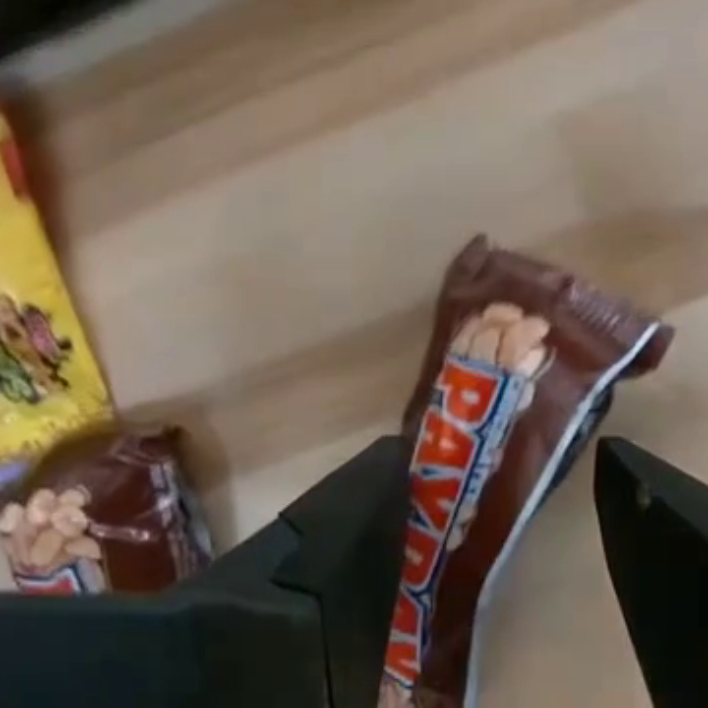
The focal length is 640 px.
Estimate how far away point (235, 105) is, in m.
0.121
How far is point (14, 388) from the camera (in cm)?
12.5
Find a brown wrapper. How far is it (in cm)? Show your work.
Location: (99, 518)
Edge pixels: (2, 544), (189, 495)
Size in pixels = √((189 - 2)² + (544 - 495)²) = 193 px
True size ≈ 3.5 cm
Depth = focal length · true size / size in pixels = 640 · 3.5 / 193 = 11.6 cm
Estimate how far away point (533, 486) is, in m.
0.108
